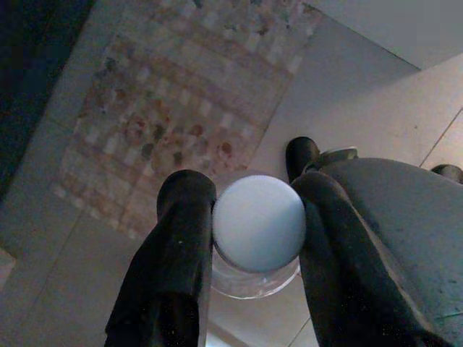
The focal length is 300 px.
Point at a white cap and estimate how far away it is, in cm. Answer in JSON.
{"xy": [259, 213], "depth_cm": 8.1}
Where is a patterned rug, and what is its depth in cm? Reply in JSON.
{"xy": [192, 81], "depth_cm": 62.6}
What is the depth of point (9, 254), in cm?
73.8
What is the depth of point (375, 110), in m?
0.59
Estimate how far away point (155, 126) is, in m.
0.65
